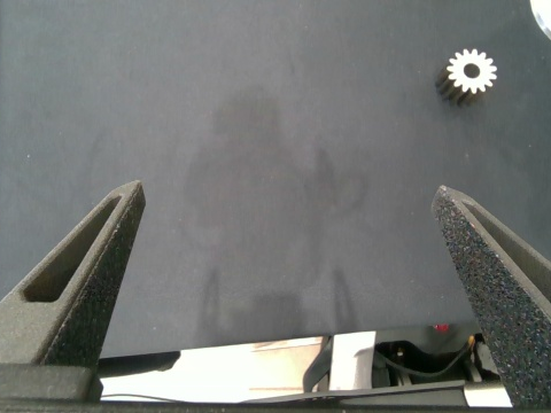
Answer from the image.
How far does the camera sit from the spot at (0, 98), in millimetres?
Answer: Around 352 mm.
Tell me the distance from the camera to the spot at (400, 95). Give it in millimetres.
Answer: Around 355 mm.
distance camera the spot at (248, 220)
Give it in millimetres.
Answer: Around 334 mm.
From the camera, how far is the loose gear at (471, 72), in millimetres?
Answer: Around 343 mm.
For this image, determine the depth of the spot at (177, 352). Give it in millimetres.
Answer: Around 320 mm.
